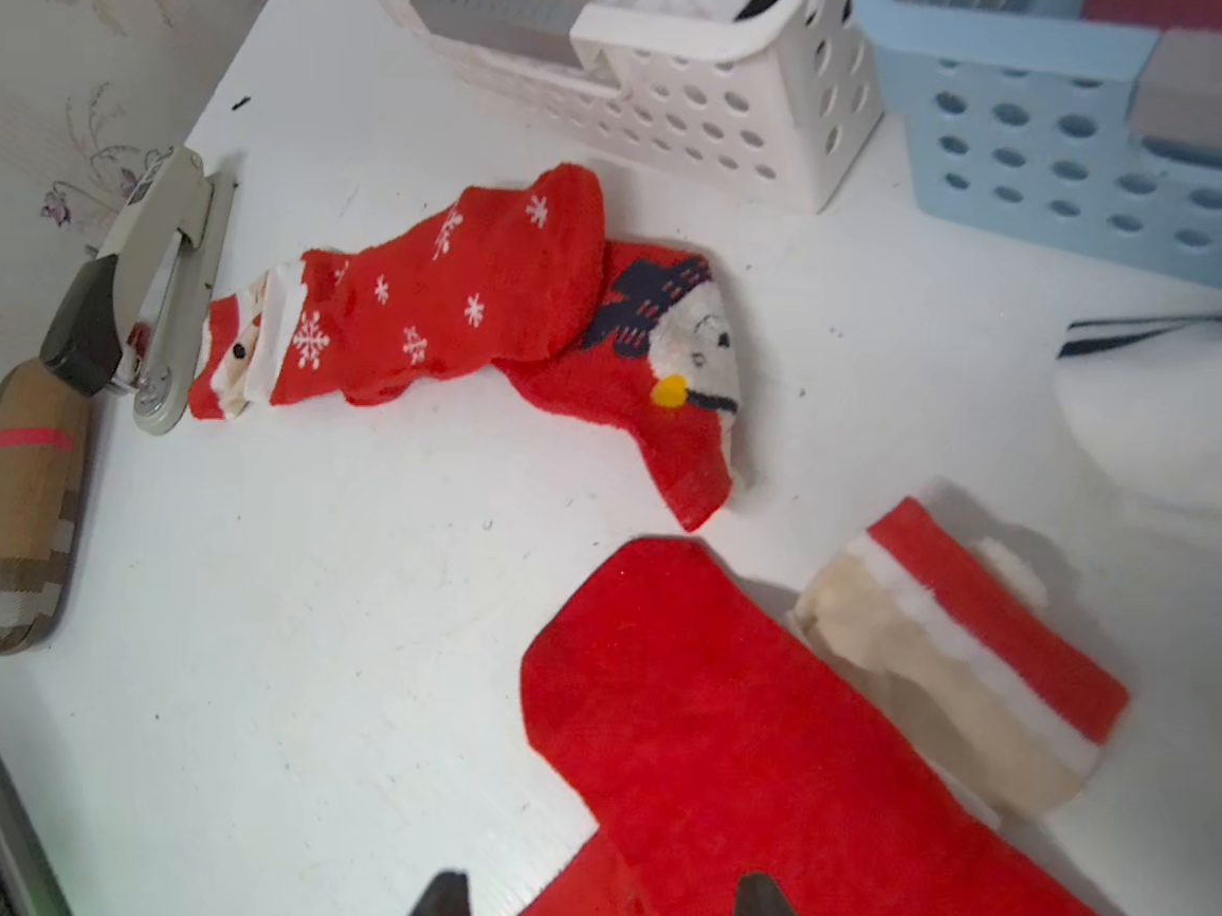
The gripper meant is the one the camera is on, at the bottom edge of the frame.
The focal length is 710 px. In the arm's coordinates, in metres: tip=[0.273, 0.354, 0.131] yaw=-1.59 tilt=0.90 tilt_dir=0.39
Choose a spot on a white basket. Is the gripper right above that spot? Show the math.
White basket: at (746, 104)
Spot straight below the gripper: (774, 849)
Gap right in the picture ≈ 0.016 m (measured parallel to the ground, though from here the point appears left of the landing spot)
Gap up in the picture ≈ 0.187 m
Picture right, in the arm's axes = (cos(yaw), sin(yaw)) = (cos(-1.59), sin(-1.59)) = (-0.019, -1.000)
Picture up, in the arm's axes = (-sin(yaw), cos(yaw)) = (1.000, -0.019)
Move = gap right × picture right + gap up × picture up = 0.016 × (-0.019, -1.000) + 0.187 × (1.000, -0.019) = (0.187, -0.020) m
Target = tip + move = (0.273, 0.354) + (0.187, -0.020) = (0.460, 0.334) m
Length of the move = √(0.187² + (-0.020)²) = 0.188 m
Lined up (within 0.02 m)? 0.188 ≥ 0.02, so no
